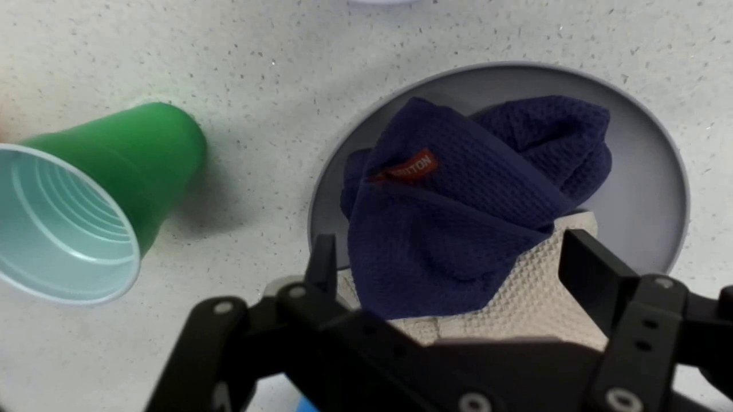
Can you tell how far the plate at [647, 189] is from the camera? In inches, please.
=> ~11.1 in
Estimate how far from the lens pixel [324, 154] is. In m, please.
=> ~0.297 m
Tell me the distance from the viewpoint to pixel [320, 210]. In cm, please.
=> ~30.7 cm
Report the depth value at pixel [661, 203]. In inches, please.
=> ~11.1 in
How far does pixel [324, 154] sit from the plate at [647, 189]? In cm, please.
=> ~22.1 cm
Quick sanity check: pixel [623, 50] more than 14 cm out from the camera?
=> yes
